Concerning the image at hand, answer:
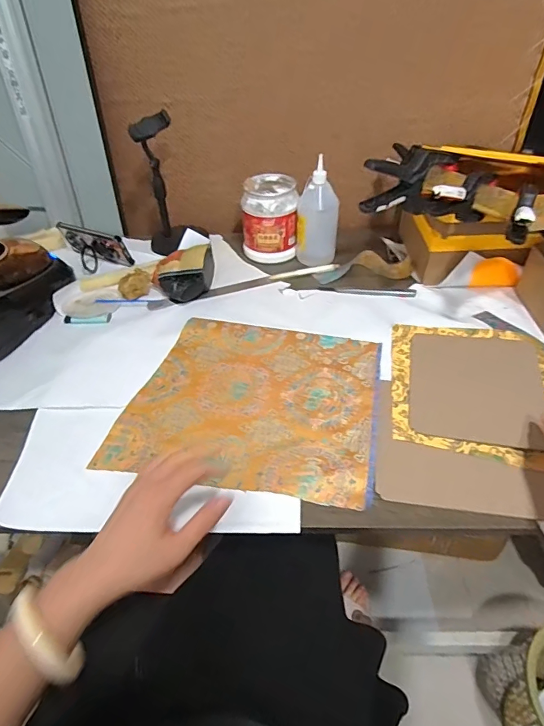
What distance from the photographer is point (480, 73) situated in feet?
2.688

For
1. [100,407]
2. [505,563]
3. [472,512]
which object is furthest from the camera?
[505,563]

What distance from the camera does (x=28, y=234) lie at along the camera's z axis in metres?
0.876

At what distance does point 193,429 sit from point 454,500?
0.327 meters

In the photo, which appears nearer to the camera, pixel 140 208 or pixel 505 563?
pixel 140 208

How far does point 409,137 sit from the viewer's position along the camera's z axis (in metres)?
0.894

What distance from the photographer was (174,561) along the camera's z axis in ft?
1.212

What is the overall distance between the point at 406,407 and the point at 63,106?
0.823 meters

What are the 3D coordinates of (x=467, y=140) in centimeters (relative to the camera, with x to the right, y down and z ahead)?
(38.3, -43.8, 88.1)

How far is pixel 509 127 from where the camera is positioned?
33.74 inches

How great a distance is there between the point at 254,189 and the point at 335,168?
0.190 metres

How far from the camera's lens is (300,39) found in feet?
2.614

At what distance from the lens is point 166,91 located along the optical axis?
2.789ft

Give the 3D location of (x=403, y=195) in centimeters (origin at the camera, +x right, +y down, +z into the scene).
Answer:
(20.7, -26.5, 70.5)

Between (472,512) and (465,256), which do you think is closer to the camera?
(472,512)

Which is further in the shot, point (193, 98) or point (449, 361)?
point (193, 98)

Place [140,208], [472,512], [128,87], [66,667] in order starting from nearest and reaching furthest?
[66,667]
[472,512]
[128,87]
[140,208]

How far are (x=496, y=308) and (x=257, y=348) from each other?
40.6 cm

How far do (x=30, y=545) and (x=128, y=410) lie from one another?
1.188 ft

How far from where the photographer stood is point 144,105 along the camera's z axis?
0.859m

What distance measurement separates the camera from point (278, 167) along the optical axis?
3.030ft

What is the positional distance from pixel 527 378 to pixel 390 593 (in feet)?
2.296

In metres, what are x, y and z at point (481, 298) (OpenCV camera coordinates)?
(0.357, -0.110, 0.766)
